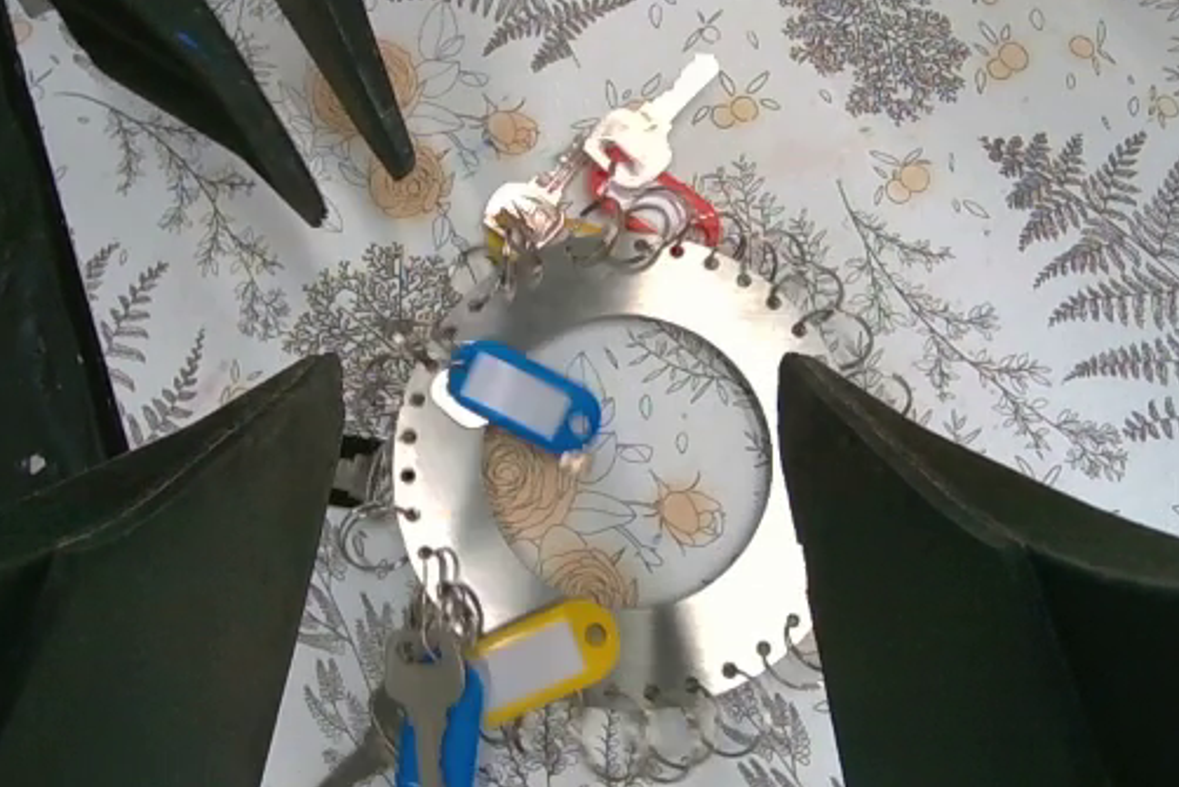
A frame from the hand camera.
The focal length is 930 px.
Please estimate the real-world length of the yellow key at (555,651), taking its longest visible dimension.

4.0 centimetres

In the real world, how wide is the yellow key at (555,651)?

2.3 centimetres

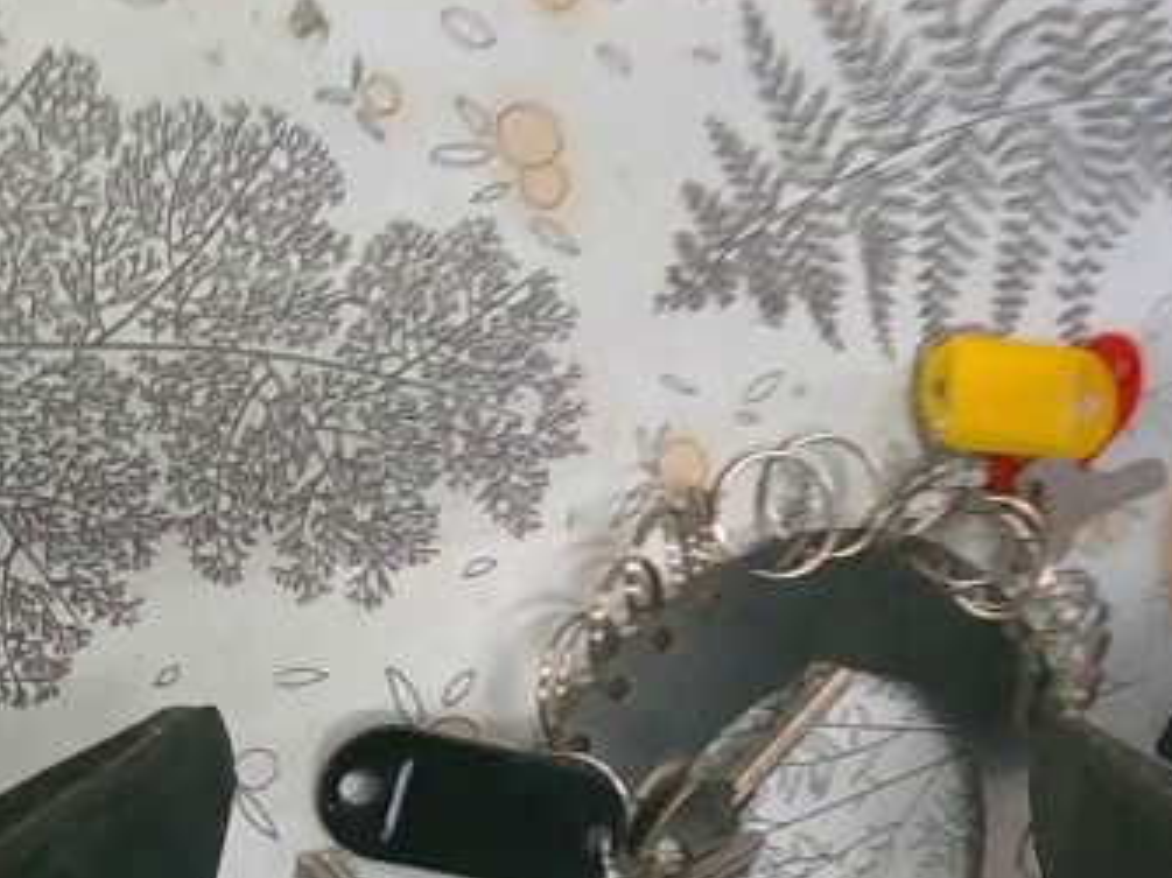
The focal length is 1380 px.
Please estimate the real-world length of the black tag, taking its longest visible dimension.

5.0 centimetres

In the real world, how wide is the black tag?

2.1 centimetres

